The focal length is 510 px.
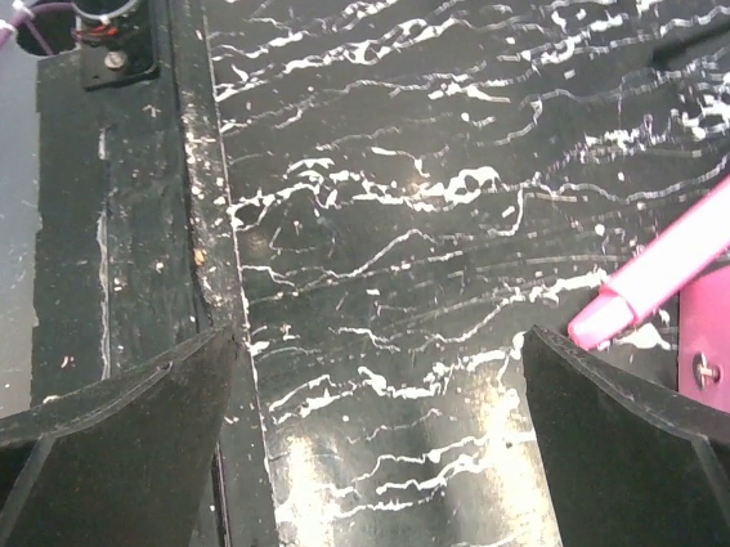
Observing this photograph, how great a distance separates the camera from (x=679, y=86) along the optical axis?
38.8 cm

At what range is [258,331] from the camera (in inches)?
13.76

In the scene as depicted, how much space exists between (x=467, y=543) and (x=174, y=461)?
233 mm

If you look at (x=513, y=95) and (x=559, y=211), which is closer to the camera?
(x=559, y=211)

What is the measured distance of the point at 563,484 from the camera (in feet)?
0.373

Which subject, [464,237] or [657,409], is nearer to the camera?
[657,409]

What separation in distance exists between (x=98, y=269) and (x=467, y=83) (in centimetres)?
32.4

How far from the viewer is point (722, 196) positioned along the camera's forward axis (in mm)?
316

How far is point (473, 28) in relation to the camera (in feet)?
1.422

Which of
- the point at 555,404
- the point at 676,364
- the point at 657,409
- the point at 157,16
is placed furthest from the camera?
the point at 157,16

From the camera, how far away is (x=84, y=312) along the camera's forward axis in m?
0.369

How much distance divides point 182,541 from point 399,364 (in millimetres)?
225

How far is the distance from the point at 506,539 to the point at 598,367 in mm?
223

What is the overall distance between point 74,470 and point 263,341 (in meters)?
0.274

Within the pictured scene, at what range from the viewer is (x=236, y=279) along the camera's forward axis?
1.212 feet

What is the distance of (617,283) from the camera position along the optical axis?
306 mm

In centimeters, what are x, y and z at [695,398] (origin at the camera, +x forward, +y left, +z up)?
(28.0, -18.9, -7.1)

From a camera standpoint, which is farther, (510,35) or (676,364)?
(510,35)

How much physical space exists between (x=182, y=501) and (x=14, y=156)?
1.440ft

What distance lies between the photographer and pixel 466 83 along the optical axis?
16.19 inches

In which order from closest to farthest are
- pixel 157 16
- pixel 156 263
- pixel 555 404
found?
pixel 555 404 → pixel 156 263 → pixel 157 16

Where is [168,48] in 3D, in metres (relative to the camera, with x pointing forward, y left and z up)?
(0.469, 0.182, 0.209)

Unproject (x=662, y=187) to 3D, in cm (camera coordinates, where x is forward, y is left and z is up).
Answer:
(35.7, -21.6, 6.3)
